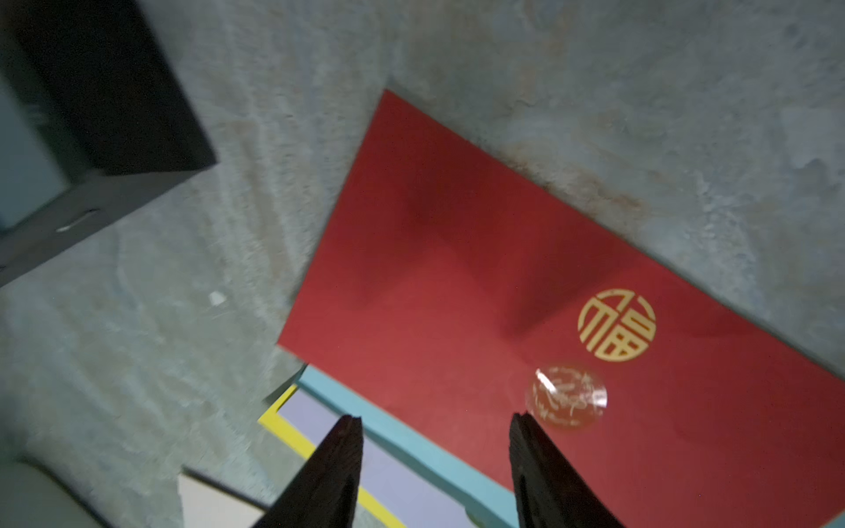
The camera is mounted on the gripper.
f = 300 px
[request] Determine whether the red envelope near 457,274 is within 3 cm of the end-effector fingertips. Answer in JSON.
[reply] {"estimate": false}
